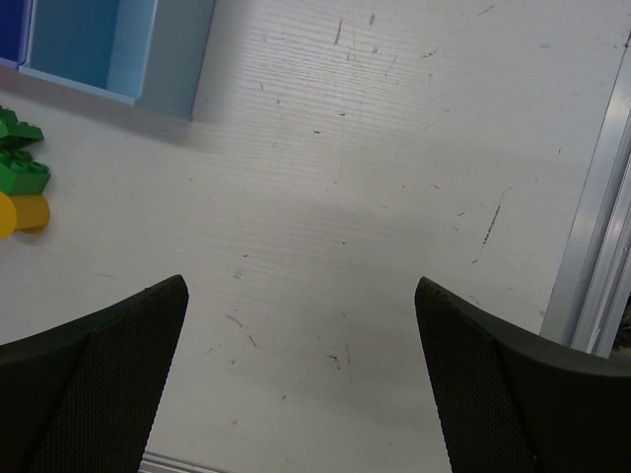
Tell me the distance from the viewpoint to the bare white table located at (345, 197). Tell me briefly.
Roughly 28.8 centimeters.

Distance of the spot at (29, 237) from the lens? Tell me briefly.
It's roughly 32.4 centimeters from the lens.

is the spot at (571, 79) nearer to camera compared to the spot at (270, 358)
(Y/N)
Y

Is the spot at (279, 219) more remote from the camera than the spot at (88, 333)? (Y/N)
Y

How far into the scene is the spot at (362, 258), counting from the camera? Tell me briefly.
29.4 centimeters.

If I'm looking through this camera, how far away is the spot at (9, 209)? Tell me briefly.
About 28.8 centimeters from the camera.

